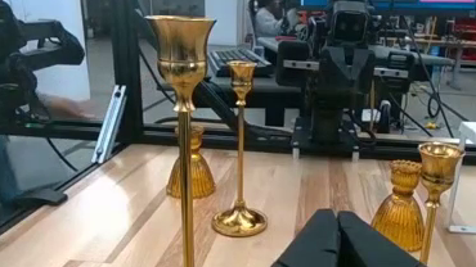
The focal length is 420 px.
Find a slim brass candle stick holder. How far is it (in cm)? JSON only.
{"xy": [239, 222], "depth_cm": 48.9}
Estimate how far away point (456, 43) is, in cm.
401.4
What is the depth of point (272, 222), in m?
0.513
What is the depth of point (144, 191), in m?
0.580
